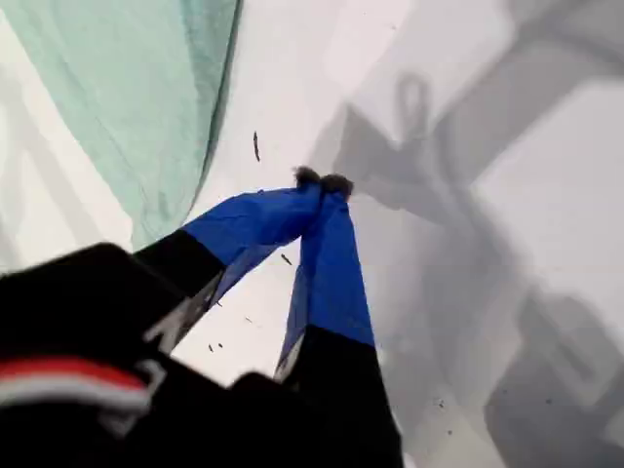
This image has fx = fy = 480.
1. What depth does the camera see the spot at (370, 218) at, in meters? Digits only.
0.161
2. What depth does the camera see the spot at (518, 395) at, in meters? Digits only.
0.143
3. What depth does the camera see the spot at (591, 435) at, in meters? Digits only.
0.133
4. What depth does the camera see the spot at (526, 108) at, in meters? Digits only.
0.123
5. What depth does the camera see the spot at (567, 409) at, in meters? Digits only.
0.135
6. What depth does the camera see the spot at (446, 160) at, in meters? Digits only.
0.140
